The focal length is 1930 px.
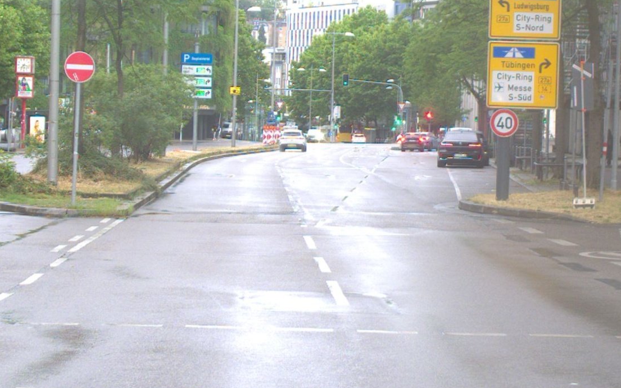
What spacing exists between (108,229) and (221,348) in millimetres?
17296

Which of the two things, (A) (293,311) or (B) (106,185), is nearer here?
(A) (293,311)

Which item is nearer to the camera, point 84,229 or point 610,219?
point 84,229

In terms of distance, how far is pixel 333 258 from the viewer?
82.7 feet

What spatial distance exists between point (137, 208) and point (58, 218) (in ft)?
8.95

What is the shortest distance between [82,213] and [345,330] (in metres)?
21.3

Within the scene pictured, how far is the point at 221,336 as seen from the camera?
15.2m

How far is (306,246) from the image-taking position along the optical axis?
27621mm

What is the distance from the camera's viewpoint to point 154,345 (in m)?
14.5

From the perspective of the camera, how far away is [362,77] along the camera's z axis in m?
41.3

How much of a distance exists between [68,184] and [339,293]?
22.7 metres

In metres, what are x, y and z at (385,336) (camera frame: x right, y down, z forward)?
(0.60, 1.14, 15.58)

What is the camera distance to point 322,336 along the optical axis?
15331 mm

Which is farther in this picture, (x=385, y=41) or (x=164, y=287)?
(x=385, y=41)

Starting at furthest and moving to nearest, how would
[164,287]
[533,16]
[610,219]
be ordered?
[533,16] > [610,219] > [164,287]

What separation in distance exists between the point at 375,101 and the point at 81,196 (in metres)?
6.55

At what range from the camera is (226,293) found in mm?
19254

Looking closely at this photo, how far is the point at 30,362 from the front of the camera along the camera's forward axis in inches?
520

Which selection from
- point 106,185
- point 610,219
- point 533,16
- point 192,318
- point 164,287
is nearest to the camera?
point 192,318

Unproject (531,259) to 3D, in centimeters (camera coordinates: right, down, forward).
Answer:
(301, 89, 2636)

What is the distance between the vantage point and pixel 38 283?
2032 centimetres

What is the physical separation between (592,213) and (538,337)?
72.1 feet

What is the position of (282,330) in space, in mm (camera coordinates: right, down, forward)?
(-228, 1110, 15815)
